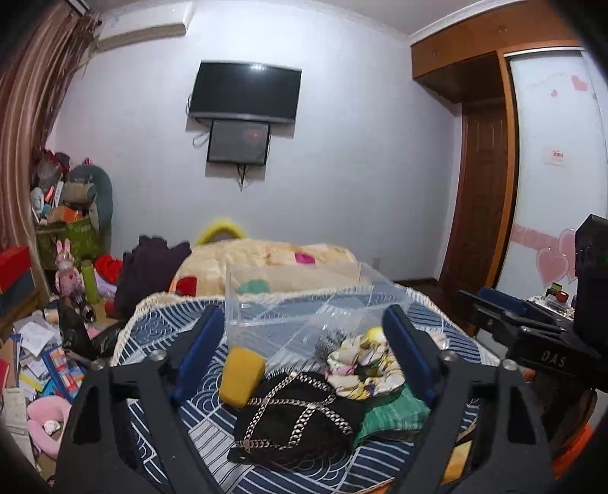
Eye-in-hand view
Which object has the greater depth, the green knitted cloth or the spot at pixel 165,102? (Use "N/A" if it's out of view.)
The spot at pixel 165,102.
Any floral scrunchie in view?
Yes.
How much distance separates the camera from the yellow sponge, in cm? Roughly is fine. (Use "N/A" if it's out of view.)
21cm.
